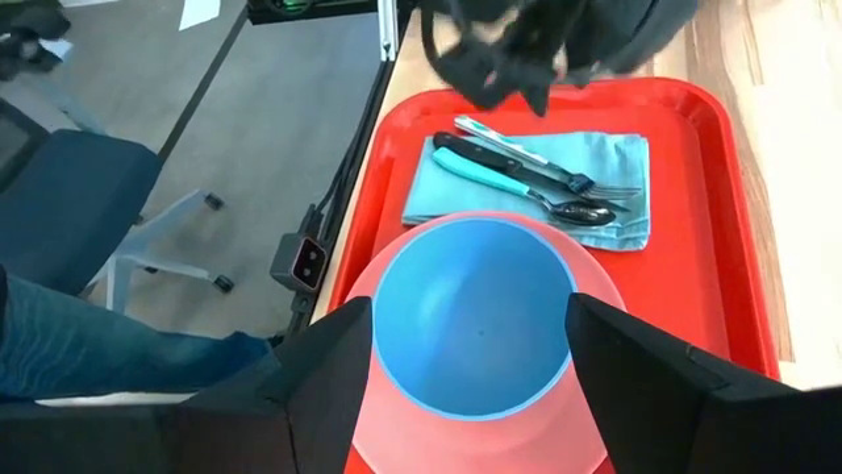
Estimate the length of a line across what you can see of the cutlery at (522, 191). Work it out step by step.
Actual span ≈ 19.1 cm
Opposite edges: (433, 158), (606, 223)
Span in the image = √((606 - 433)² + (223 - 158)²) = 185 px
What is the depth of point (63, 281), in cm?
105.8
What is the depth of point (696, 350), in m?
0.07
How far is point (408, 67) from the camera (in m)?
0.57
